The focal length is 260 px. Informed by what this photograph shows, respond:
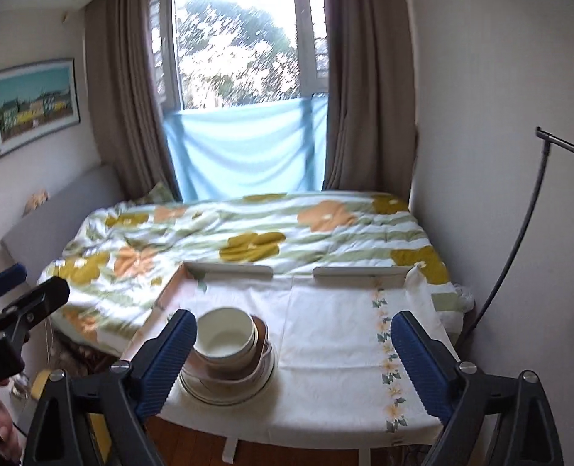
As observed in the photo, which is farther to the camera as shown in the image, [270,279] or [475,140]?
[475,140]

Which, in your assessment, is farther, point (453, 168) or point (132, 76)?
point (132, 76)

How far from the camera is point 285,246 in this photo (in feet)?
3.507

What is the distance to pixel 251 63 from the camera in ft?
4.601

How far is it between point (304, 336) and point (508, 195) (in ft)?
2.507

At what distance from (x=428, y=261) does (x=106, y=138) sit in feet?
6.877

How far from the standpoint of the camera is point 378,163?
4.936ft

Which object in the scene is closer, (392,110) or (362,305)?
(362,305)

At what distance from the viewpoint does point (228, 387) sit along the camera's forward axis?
34.3cm

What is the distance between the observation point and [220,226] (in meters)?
1.269

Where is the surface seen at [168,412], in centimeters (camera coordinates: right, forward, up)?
(-21.9, 34.2, -32.4)

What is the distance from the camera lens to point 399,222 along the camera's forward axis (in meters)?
1.164

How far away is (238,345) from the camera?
1.330 feet

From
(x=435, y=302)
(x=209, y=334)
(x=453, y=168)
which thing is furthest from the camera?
(x=453, y=168)

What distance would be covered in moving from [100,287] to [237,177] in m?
1.172

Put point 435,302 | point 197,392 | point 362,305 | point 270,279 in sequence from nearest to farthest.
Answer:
1. point 197,392
2. point 362,305
3. point 270,279
4. point 435,302

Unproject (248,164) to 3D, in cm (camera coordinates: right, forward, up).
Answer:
(-26.6, 170.3, 47.3)

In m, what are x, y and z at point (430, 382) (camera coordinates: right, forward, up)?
(0.054, 0.072, -0.055)

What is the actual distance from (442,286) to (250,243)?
2.617 feet

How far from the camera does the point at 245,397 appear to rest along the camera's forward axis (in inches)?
13.00

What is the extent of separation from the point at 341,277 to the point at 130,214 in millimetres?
1373

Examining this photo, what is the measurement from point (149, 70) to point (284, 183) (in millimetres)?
1261

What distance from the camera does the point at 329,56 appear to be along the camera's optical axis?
3.880 feet
